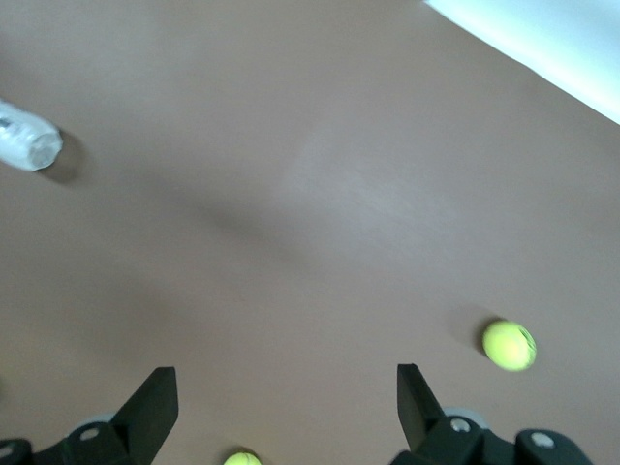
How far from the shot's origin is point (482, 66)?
0.538 meters

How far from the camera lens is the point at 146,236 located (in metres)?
0.571

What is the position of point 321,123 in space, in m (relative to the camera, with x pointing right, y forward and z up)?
(0.013, 0.551, 0.162)

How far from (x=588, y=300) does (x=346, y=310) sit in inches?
14.63

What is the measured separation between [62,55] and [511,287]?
2.476ft

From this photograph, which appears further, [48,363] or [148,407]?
[48,363]

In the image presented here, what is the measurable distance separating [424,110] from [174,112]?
36.8cm

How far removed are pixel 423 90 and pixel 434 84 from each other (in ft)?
0.057

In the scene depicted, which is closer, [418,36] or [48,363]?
[418,36]

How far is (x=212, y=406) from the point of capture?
594 mm

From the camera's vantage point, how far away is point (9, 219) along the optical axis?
1.870 feet

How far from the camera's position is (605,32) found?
20.60 inches

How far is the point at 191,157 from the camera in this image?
55.9cm

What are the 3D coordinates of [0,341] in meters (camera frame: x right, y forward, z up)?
(-0.493, 0.587, -0.170)

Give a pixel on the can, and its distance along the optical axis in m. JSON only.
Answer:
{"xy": [29, 140], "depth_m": 0.508}

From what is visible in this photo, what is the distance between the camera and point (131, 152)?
0.559m

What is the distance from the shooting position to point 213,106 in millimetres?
551

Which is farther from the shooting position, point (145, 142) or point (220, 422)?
point (220, 422)
